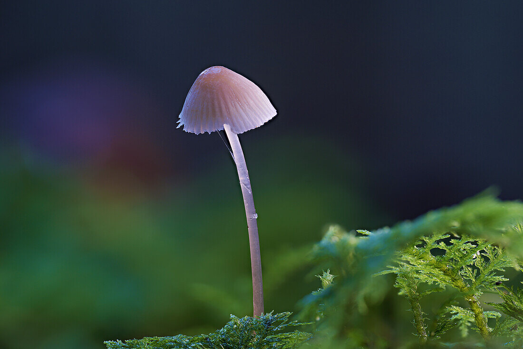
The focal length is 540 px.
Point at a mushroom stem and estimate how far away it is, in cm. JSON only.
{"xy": [250, 221], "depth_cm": 7.7}
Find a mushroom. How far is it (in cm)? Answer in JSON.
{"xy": [236, 118], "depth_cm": 8.3}
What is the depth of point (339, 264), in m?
0.050
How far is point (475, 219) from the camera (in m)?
0.048
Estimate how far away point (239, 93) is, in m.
0.084
